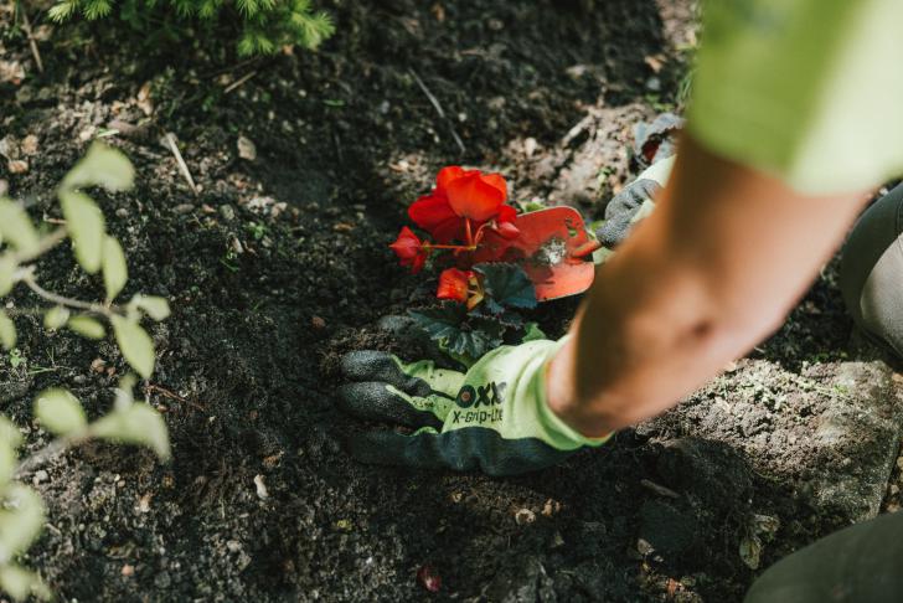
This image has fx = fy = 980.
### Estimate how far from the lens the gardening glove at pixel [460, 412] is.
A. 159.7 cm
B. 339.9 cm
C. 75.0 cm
C. 75.0 cm

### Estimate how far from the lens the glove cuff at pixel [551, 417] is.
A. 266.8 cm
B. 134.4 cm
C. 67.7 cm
C. 67.7 cm

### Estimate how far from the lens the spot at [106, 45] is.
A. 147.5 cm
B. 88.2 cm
B. 88.2 cm

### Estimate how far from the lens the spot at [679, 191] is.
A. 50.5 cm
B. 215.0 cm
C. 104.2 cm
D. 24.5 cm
A. 50.5 cm

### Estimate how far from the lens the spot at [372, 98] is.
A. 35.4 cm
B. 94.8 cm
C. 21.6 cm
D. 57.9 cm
B. 94.8 cm

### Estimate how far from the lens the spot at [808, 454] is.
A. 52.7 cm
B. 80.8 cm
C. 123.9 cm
B. 80.8 cm

